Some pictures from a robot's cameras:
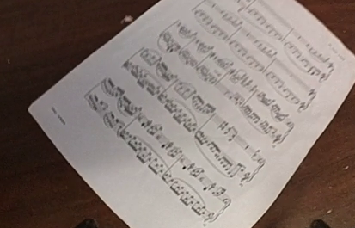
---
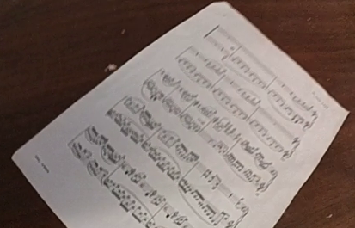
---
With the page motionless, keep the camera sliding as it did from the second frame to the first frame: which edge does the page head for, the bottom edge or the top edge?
the top edge
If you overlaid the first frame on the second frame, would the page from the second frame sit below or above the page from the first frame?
below
